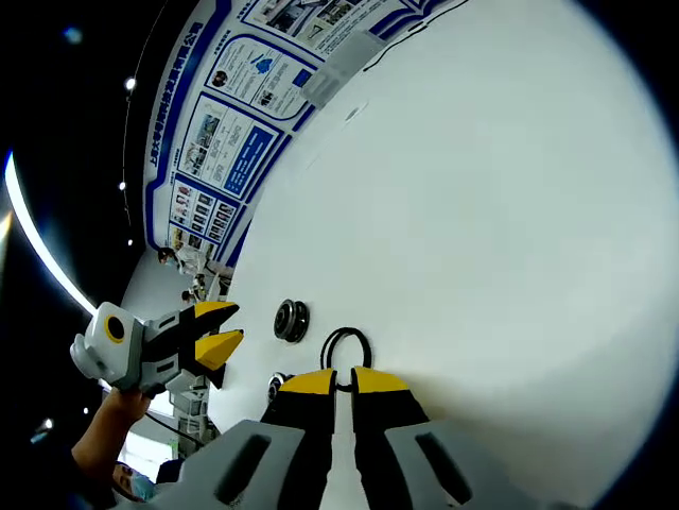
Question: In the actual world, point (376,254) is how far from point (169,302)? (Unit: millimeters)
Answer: 4672 millimeters

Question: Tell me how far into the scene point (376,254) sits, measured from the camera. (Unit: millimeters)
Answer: 167 millimeters

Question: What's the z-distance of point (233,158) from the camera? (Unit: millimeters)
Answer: 2154 millimeters

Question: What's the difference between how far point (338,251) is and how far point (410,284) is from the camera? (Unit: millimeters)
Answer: 83 millimeters

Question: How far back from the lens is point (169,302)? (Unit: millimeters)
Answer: 3308 millimeters

